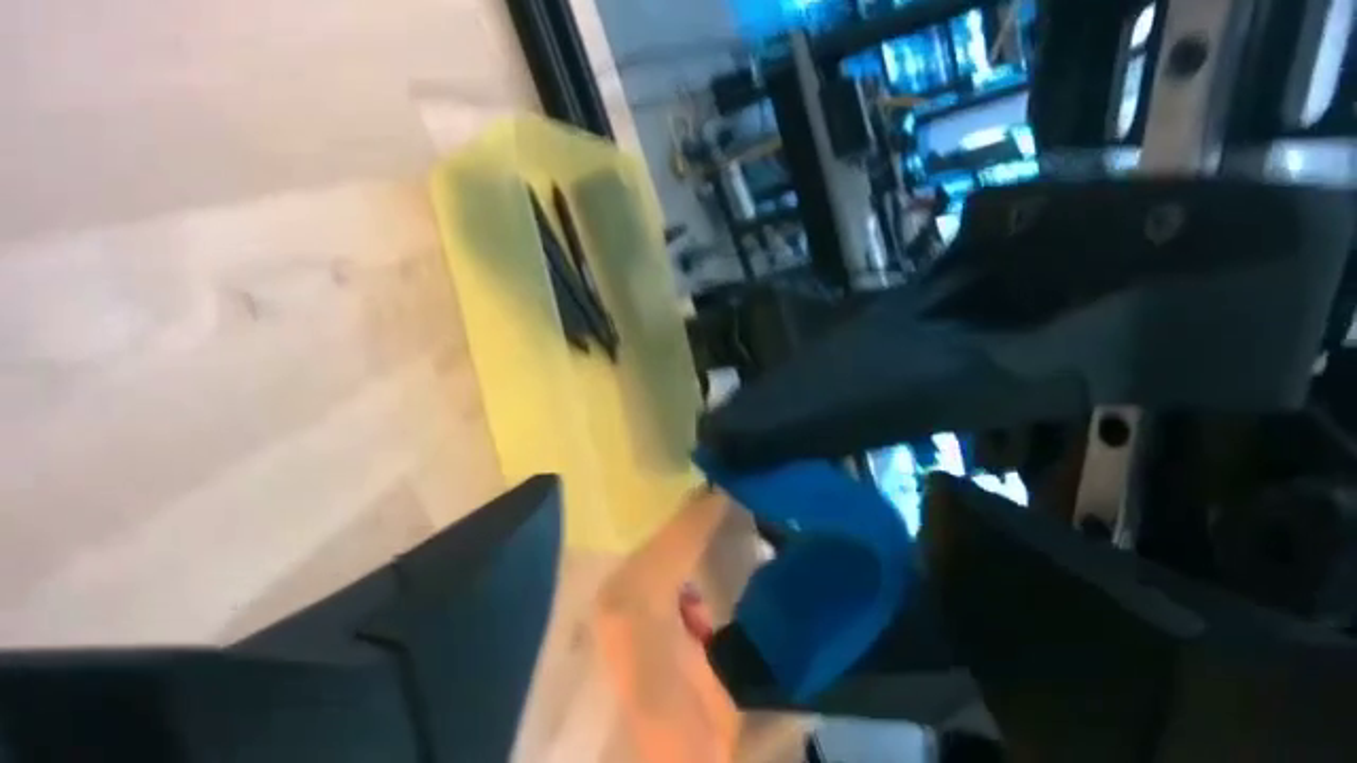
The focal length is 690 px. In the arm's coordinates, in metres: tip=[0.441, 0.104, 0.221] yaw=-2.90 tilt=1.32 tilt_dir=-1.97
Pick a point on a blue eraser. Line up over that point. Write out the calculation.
Blue eraser: pixel (823, 556)
Where the gripper would land: left of the picture
Error right in the picture ≈ 0.001 m
Error up in the picture ≈ -0.009 m
Picture right, in the arm's axes = (cos(yaw), sin(yaw)) = (cos(-2.90), sin(-2.90)) = (-0.971, -0.239)
Picture up, in the arm's axes = (-sin(yaw), cos(yaw)) = (0.239, -0.971)
Move = error right × picture right + error up × picture up = 0.001 × (-0.971, -0.239) + (-0.009) × (0.239, -0.971) = (-0.003, 0.008) m
Target = tip + move = (0.441, 0.104) + (-0.003, 0.008) = (0.438, 0.112) m
Distance to move = √((-0.003)² + 0.008²) = 0.009 m
Lined up before moving (within 0.02 m)? 0.009 < 0.02, so yes
